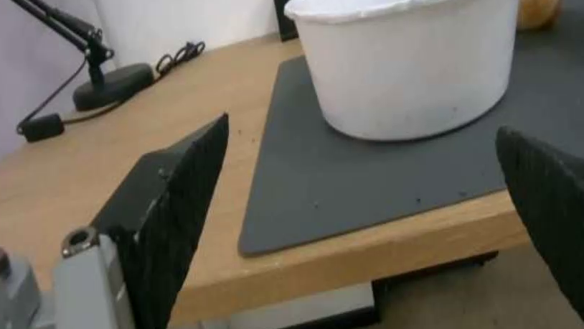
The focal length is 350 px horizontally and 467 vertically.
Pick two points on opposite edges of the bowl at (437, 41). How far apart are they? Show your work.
Physical size ≈ 18.0 cm
Opposite edges: (310, 74), (516, 22)
Size in the image = √((516 - 310)² + (74 - 22)²) = 212 px
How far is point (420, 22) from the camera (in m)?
0.248
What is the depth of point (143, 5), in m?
0.818
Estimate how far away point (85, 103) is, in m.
0.639
